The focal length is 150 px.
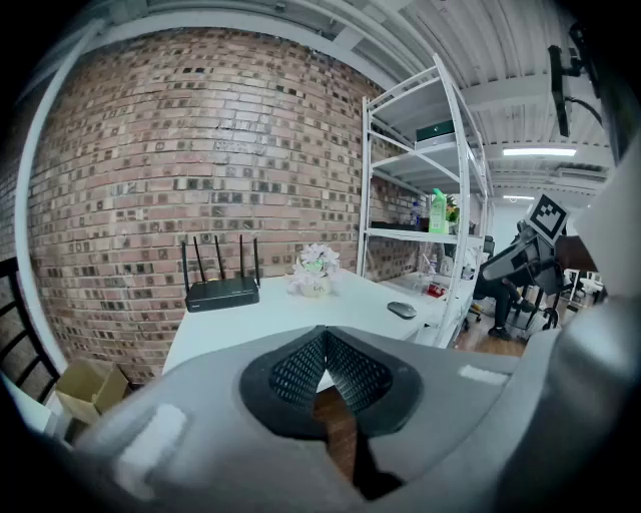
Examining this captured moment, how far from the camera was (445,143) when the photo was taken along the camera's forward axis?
0.489 metres

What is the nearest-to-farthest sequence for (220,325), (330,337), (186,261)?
(330,337)
(220,325)
(186,261)

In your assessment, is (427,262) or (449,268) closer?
(449,268)

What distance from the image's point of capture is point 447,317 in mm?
515

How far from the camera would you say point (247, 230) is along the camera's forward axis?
2.202 feet

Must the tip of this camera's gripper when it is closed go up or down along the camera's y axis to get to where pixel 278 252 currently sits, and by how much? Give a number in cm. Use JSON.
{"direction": "up", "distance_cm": 4.5}

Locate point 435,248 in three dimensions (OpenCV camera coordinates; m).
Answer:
(1.416, -0.029, 1.667)

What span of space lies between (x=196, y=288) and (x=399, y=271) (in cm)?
148.0

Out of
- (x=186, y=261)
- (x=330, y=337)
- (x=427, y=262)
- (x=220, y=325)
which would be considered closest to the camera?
(x=330, y=337)

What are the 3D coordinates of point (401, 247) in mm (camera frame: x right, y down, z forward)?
(714, -31, 1303)

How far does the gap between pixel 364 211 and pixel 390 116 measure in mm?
774

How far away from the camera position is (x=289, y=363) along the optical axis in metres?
0.066

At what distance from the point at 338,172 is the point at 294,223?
417mm

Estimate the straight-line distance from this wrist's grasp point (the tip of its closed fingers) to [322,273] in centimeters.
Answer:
40.7

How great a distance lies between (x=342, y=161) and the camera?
0.860 metres

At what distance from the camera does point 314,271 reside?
517 millimetres

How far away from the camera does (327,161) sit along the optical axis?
812 mm

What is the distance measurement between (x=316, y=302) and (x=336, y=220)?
1.744 ft

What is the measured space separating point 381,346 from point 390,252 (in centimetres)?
127.1

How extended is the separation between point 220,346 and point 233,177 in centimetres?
66.5

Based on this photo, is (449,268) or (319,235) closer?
(319,235)

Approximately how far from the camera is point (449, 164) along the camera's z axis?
61.4 centimetres

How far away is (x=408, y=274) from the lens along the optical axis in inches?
56.84

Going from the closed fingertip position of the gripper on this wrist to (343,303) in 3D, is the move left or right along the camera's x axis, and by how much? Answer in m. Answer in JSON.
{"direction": "right", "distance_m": 0.065}

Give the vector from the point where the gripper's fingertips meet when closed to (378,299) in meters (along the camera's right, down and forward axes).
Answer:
(0.212, 0.140, 0.466)

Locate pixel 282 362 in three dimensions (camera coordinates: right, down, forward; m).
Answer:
(-0.019, 0.053, 0.062)

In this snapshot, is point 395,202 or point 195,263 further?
point 395,202
